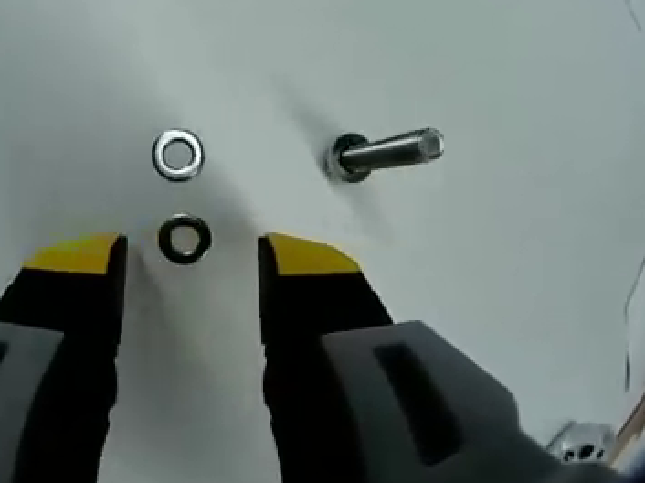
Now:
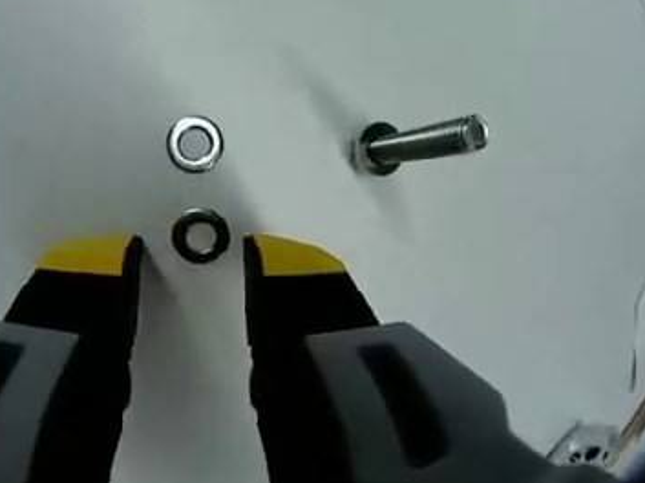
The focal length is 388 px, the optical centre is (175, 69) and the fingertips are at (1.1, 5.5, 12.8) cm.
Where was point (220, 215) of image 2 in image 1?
[203, 219]
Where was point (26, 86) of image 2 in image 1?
[22, 102]
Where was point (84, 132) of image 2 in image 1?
[77, 144]
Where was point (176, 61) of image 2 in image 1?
[161, 78]
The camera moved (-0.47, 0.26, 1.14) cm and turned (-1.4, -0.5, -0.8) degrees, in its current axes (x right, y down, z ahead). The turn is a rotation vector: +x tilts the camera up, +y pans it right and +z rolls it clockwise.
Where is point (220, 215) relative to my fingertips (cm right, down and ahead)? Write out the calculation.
Same point in image 1: (203, 219)
Lens distortion: small
Without the rotation = (203, 219) rotated by (1.4, 0.5, 0.8) degrees = (204, 209)
Disparity in x = 204 - 220 = -16 px
Pixels from centre = 204 - 175 = 29 px
Depth = (focal length × move right - pixels from centre × move ahead) / disparity = (388 × (-0.47) - 29 × 1.14) / (-16) = (-182.36 - 33.06) / (-16) = -215.42 / (-16) = 13.5 cm
Right of the camera ≈ 1.7 cm
Down from the camera ≈ 5.3 cm
Offset = (right, down, depth) - fingertips = (1.7, 5.3, 13.5) - (1.1, 5.5, 12.8) = (0.6, -0.2, 0.7) cm
Between the fingers? maybe
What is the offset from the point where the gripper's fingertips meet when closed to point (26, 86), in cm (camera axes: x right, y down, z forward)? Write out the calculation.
Same point in image 1: (22, 102)
Lens distortion: small
Without the rotation = (22, 102) rotated by (1.4, 0.5, 0.8) degrees = (26, 90)
Disparity in y = 90 - 86 = 4 px, too small to triangulate
Estimated depth ≈ 13.9 cm
Right of the camera ≈ -5.6 cm
Down from the camera ≈ 0.7 cm
Offset = (right, down, depth) - fingertips = (-5.6, 0.7, 13.9) - (1.1, 5.5, 12.8) = (-6.7, -4.8, 1.1) cm
Between the fingers? no
